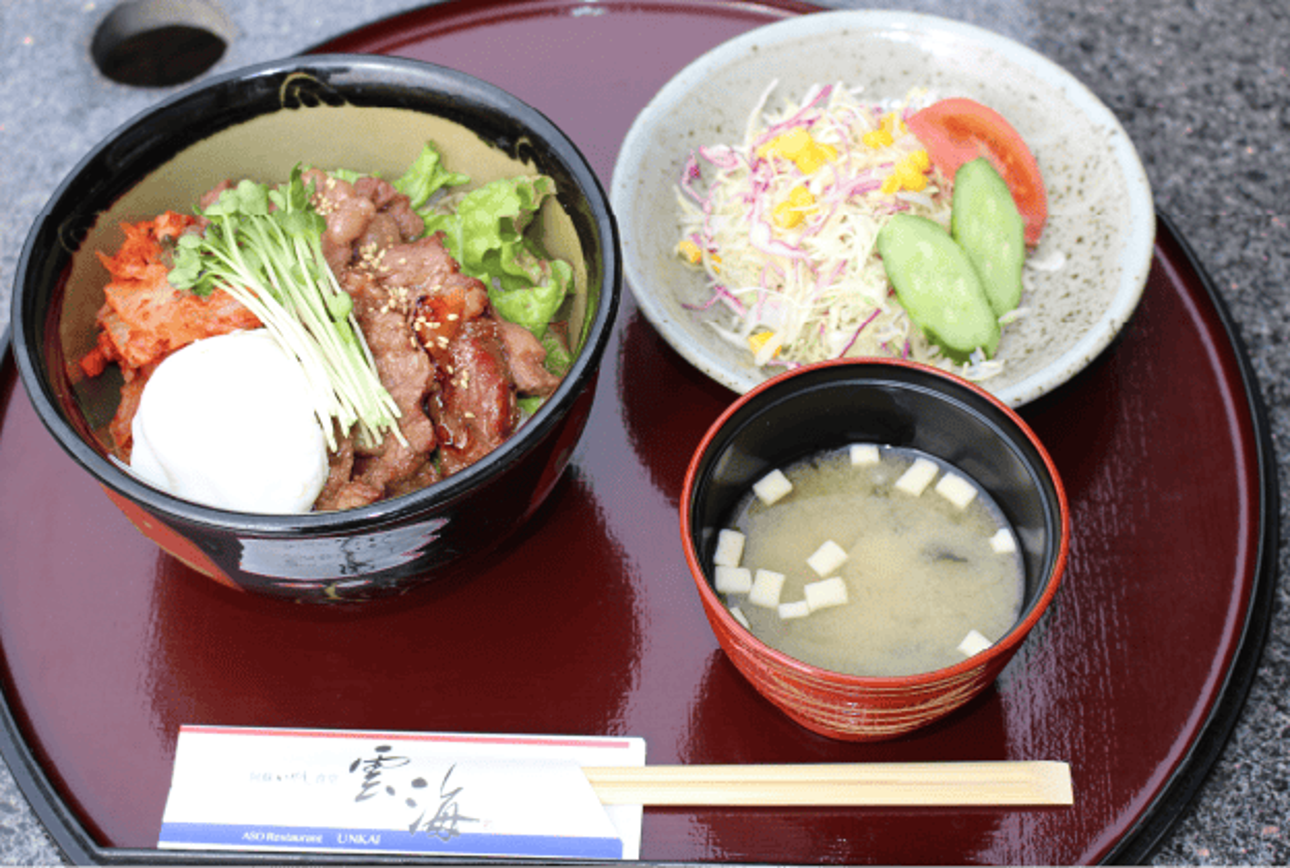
Operator: How wide should I open the fingers to get around the white egg near (232,426), in m?
Robot: about 0.052m
Operator: The black lacquer bowl near (269,151): how wide, in m?
Robot: about 0.155m
Operator: need width of the white ceramic plate near (887,71)
Give it in m.
Robot: about 0.170m
Operator: What's the minimum gripper opening that fits around the chopsticks near (840,784), in m?
Robot: about 0.010m
Operator: Which one is closer up, the white ceramic plate near (887,71) or the chopsticks near (840,784)?
Robot: the chopsticks
